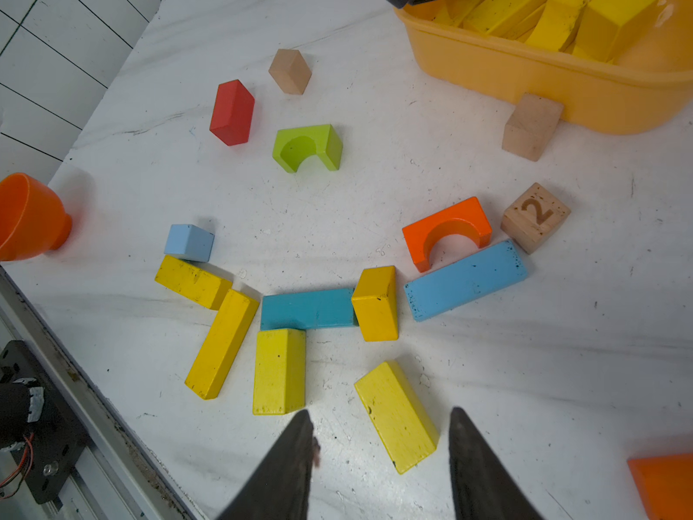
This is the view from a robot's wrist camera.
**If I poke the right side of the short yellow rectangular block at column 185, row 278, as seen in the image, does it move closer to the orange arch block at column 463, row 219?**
no

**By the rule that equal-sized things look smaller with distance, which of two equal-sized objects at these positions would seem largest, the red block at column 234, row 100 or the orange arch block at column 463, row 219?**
the orange arch block

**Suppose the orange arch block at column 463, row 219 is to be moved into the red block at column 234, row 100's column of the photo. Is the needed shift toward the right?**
no

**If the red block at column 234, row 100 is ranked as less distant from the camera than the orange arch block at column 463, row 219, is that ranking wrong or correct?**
wrong

